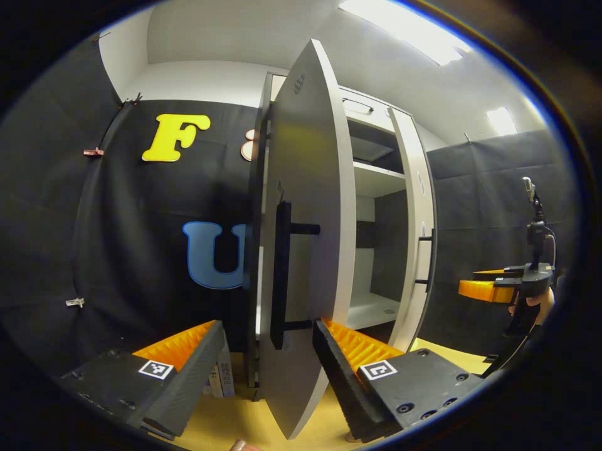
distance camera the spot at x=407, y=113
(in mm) Around 562 mm.
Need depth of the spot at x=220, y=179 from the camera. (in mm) Around 767 mm.
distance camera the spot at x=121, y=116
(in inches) Around 20.9 in.
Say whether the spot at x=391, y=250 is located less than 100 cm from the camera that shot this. Yes.
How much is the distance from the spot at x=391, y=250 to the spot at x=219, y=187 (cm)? Around 73.1 cm.
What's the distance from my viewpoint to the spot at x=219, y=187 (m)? Around 0.762 m.
